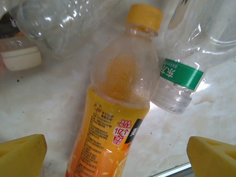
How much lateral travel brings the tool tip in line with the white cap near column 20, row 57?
Just about 8.9 cm left.

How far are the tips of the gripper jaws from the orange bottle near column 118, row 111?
Approximately 2.9 cm.

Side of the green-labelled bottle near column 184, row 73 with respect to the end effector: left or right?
Should be right.

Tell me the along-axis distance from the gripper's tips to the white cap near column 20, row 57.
Approximately 6.2 cm.

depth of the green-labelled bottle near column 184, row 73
About 13.2 cm from the camera.

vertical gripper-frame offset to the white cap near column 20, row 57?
4.1 cm up in the wrist view.

